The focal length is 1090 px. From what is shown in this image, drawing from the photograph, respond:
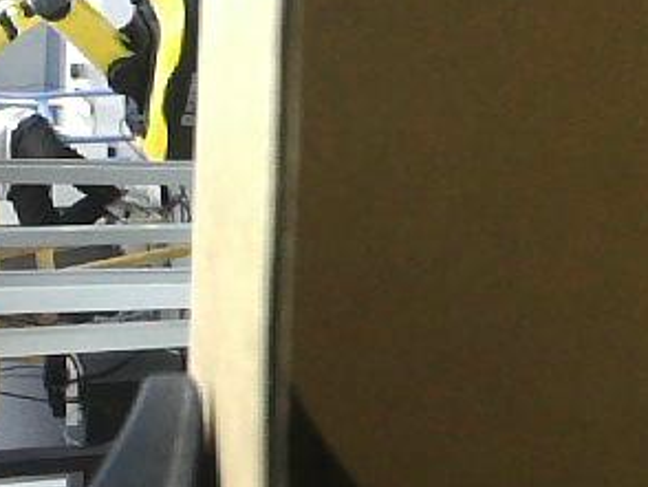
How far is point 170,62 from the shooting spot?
310.6 cm

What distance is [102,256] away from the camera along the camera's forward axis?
130.60 inches

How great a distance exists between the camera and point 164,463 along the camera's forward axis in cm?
9.5

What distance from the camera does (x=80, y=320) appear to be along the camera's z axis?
93.90 inches

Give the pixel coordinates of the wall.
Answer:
(571,133)

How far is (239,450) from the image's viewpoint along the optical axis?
98 mm

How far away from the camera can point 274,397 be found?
0.083m

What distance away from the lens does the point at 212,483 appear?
9.9 centimetres
